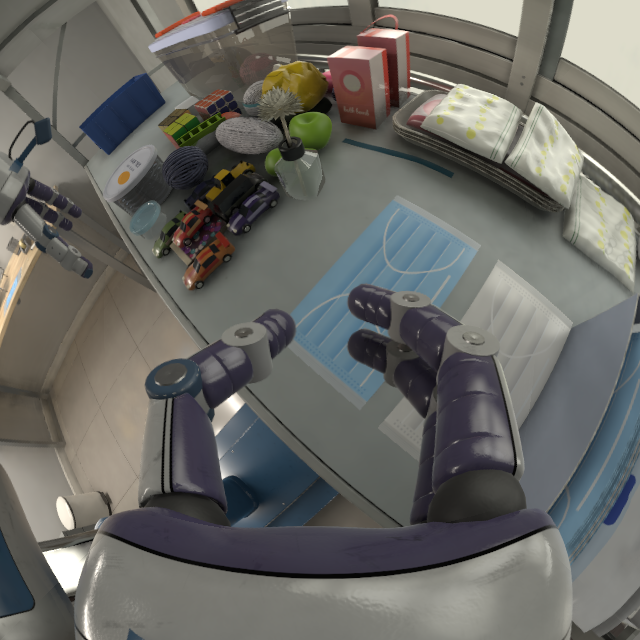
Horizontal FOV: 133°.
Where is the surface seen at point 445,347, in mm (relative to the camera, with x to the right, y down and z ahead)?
(37, 8, 76)

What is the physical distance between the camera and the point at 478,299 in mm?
221

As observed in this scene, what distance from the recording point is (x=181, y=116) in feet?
1.166

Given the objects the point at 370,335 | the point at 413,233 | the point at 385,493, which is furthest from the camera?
the point at 413,233

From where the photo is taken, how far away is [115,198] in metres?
0.296

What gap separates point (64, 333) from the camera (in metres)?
1.630

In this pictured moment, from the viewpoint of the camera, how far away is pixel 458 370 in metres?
0.063

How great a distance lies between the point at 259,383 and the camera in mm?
243

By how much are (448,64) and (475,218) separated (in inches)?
15.43

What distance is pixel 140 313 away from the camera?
62.71 inches

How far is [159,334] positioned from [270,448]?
3.499 feet

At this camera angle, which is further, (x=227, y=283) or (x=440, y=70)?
(x=440, y=70)

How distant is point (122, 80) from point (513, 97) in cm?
199.8

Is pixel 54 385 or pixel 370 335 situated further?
pixel 54 385

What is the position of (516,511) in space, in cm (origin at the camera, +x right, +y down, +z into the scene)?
(3.0, 2.9, 2.7)

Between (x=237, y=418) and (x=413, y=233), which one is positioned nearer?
(x=413, y=233)

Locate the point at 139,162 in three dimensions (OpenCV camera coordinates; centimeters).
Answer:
(-27.4, -23.9, 30.6)

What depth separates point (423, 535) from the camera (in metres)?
0.029

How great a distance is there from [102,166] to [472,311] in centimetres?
89.4

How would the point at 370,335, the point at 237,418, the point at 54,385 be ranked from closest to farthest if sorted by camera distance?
the point at 370,335, the point at 237,418, the point at 54,385

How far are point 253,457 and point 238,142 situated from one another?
98.8 cm

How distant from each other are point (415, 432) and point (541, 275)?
201mm

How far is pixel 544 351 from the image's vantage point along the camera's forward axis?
7.60 inches
